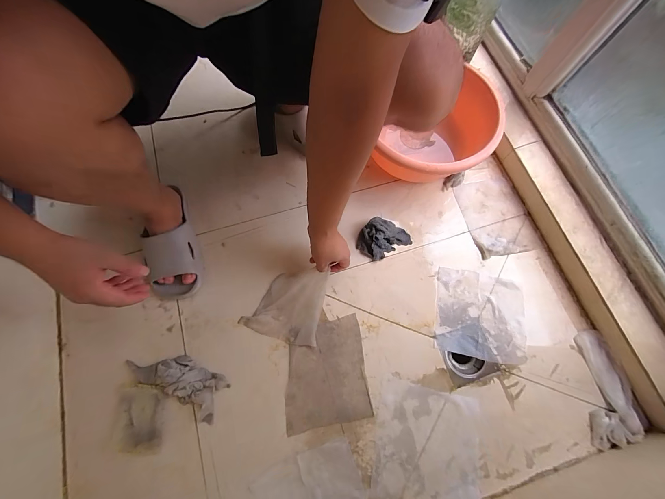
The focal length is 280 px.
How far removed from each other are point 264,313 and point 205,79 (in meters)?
0.639

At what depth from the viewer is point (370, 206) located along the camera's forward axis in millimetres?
653

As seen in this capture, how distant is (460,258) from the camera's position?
61.3cm

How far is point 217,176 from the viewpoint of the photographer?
25.77 inches

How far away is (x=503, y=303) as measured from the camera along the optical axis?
0.584m

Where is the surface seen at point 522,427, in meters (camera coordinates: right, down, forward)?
(0.350, 0.327, 0.514)

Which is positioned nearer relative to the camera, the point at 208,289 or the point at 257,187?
the point at 208,289

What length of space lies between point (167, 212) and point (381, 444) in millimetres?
594

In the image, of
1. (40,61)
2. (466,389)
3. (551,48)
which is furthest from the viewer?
(551,48)

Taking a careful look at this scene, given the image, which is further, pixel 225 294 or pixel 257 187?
pixel 257 187

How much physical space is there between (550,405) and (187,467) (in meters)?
0.669

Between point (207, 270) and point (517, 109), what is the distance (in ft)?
2.640

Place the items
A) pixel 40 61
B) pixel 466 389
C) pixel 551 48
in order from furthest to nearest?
pixel 551 48 → pixel 466 389 → pixel 40 61

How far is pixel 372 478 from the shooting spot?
486mm

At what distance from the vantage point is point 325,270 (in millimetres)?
538

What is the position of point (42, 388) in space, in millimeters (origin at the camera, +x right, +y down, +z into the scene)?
(-511, 245, 492)

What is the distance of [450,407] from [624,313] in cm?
36.9

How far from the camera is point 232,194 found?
25.53 inches

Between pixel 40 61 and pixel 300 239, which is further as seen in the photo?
pixel 300 239

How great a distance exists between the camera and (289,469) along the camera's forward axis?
0.488 meters

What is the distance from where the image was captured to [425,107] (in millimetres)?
347

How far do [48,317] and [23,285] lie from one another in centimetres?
7.3

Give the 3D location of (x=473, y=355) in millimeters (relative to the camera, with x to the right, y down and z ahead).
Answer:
(284, 213, 563)
